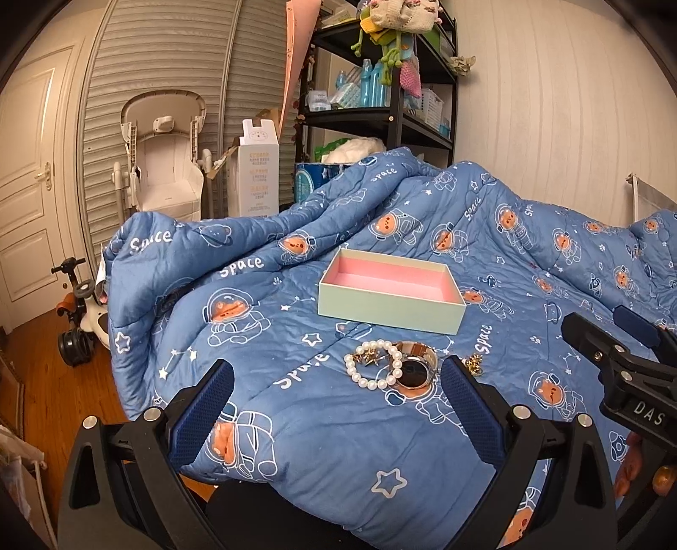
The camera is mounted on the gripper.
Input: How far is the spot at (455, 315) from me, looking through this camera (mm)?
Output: roughly 320 millimetres
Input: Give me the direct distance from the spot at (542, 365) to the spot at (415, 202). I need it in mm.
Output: roughly 406 millimetres
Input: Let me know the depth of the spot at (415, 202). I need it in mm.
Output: roughly 524 millimetres
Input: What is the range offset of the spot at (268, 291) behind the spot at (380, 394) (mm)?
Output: roughly 146 millimetres
